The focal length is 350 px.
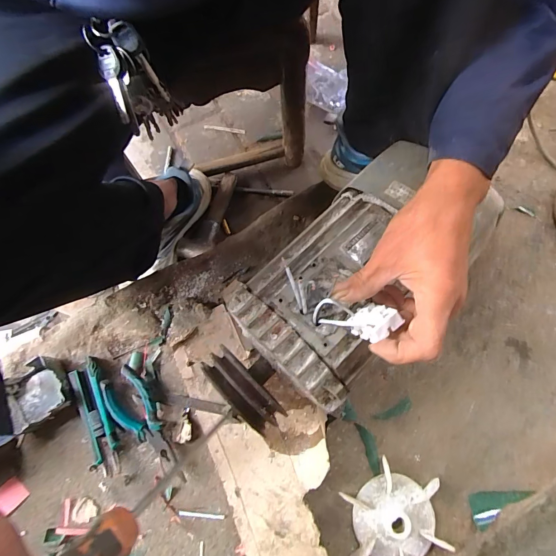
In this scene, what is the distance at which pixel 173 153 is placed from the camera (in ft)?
2.587

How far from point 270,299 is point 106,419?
284 millimetres

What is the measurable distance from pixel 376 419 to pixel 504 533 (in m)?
0.186

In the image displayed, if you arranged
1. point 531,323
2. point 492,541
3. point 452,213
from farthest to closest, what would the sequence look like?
point 531,323 > point 492,541 > point 452,213

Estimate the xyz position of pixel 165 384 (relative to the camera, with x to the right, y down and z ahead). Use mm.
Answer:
(-154, 146, 482)

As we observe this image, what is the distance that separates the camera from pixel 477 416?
46.8 centimetres

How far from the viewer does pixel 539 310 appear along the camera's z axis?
509 mm

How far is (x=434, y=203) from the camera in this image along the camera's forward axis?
0.886ft

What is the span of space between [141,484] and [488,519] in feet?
1.434

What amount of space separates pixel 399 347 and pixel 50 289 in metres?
0.354

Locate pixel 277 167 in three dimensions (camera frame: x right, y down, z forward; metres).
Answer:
(-0.001, -0.247, 0.784)

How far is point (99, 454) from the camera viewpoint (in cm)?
44.6

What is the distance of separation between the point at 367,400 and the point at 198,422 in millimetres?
229

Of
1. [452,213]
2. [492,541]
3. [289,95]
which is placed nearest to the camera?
[452,213]

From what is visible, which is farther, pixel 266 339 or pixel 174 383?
pixel 174 383

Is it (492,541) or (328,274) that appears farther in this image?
(492,541)

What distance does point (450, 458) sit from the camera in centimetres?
45.6

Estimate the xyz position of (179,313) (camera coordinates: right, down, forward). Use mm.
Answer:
(-144, 52, 517)

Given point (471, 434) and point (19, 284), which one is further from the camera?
point (471, 434)

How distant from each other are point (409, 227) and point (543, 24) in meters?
0.164

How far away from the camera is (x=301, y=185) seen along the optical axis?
77.5cm

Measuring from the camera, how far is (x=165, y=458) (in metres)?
0.444

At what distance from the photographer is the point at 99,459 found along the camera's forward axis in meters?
0.443
